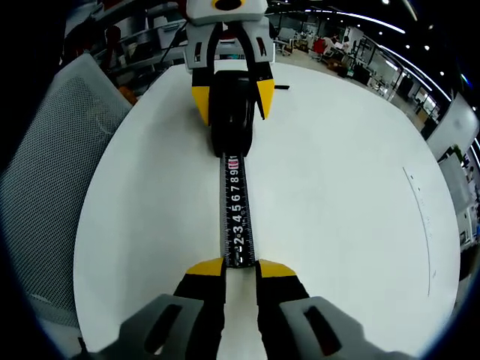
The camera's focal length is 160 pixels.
For my lab report, what is the width of the black tape measure located at [238, 255]? [m] Format: JSON
Answer: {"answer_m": 0.023}
So how far away from us is the black tape measure located at [238, 255] in this picture? [m] Format: JSON
Answer: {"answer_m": 0.117}
